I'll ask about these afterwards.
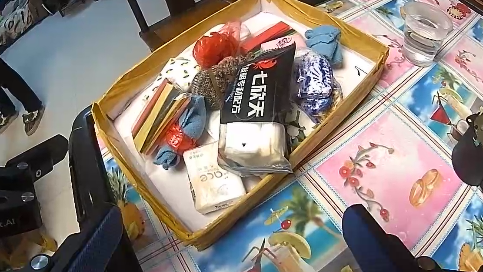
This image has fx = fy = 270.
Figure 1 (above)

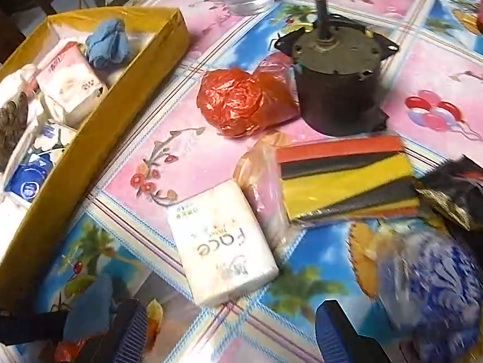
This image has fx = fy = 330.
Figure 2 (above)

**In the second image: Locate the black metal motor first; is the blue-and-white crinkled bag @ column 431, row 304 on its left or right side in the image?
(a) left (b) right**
b

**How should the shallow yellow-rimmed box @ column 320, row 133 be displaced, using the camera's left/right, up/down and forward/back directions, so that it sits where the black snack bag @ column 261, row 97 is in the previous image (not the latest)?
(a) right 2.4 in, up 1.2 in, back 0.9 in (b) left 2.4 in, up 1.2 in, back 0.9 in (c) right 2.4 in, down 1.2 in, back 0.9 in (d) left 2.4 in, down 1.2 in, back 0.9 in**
b

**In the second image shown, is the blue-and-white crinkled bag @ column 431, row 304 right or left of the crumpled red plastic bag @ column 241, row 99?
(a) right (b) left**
a

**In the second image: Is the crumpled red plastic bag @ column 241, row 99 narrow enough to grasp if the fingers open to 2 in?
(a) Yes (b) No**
b

